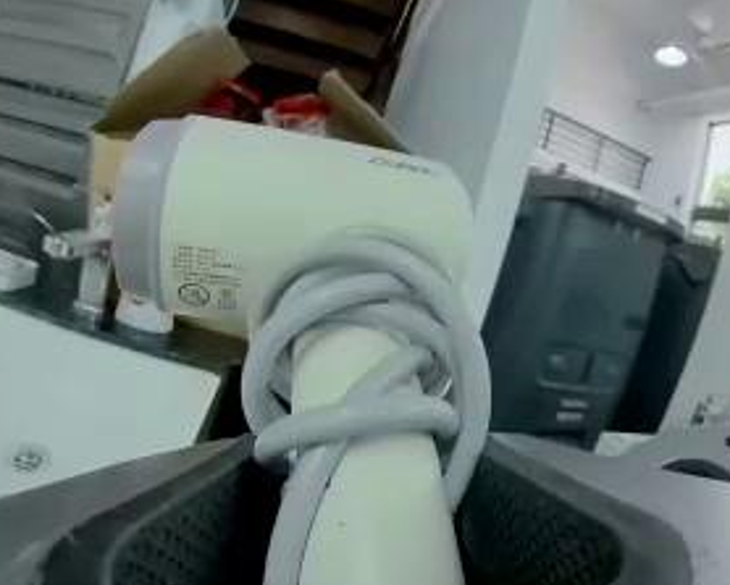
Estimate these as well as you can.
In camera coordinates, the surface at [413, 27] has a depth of 1856 mm.
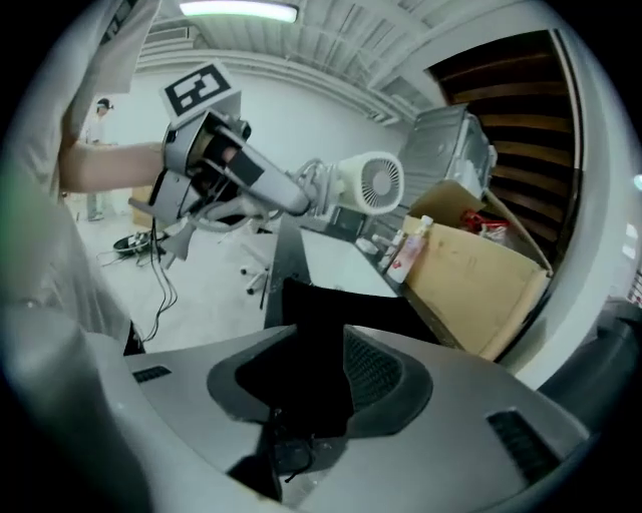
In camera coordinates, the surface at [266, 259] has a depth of 1109 mm.
